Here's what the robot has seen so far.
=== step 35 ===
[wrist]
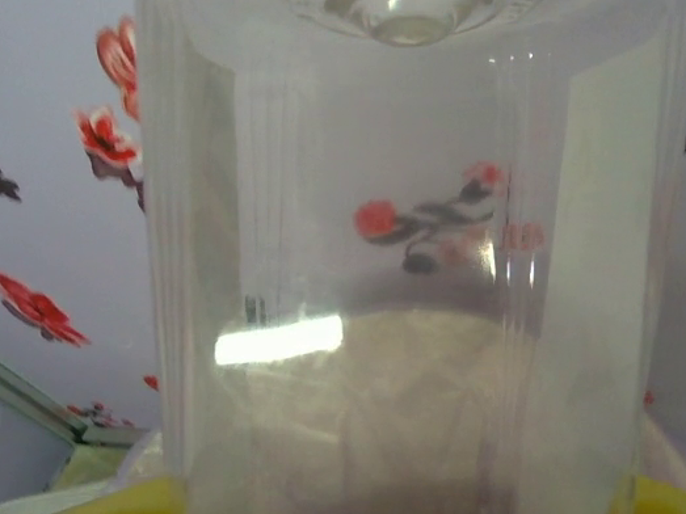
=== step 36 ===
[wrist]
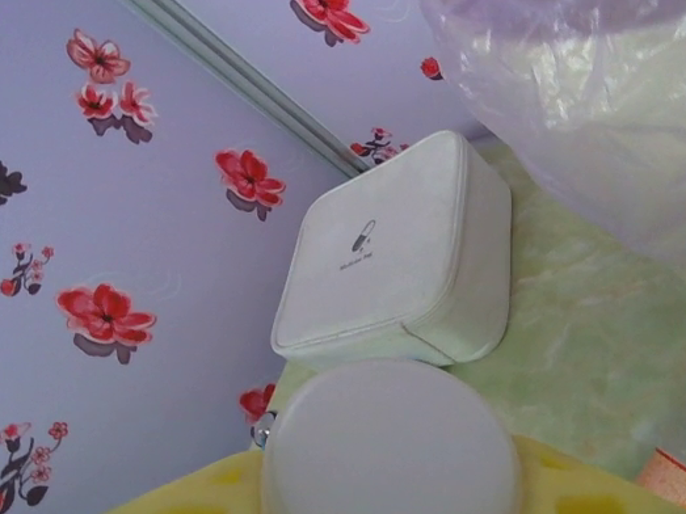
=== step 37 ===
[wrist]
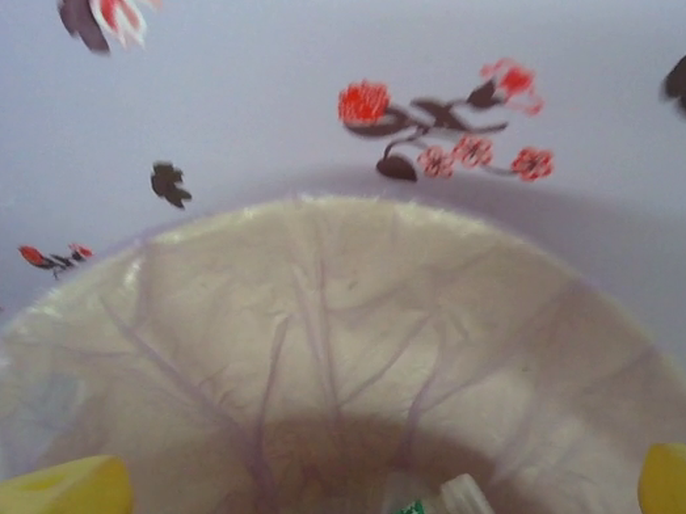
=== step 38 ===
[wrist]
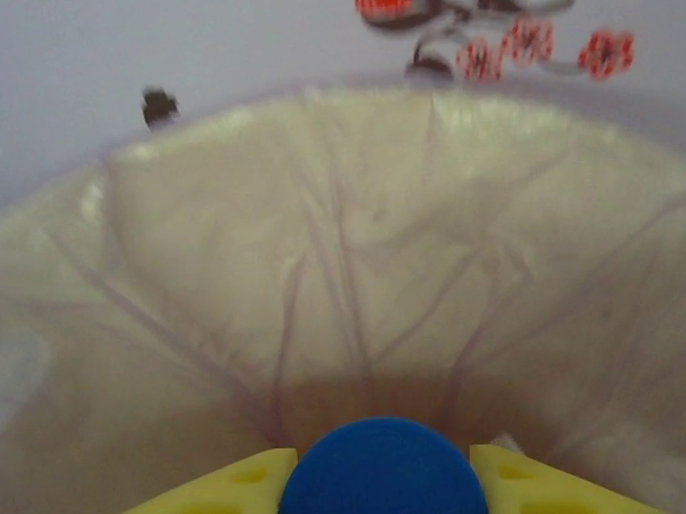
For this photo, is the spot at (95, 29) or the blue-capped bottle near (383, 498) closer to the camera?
That's the blue-capped bottle near (383, 498).
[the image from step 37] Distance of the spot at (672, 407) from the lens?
Roughly 15.3 centimetres.
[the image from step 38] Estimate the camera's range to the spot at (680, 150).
That's 23.0 centimetres.
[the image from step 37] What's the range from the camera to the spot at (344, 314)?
Around 27.0 centimetres.
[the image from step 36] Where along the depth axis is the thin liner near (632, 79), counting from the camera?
Looks like 10.4 centimetres.
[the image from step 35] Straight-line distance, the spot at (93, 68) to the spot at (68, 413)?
62.5 centimetres
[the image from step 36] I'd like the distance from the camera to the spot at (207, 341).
72.2 centimetres, roughly.
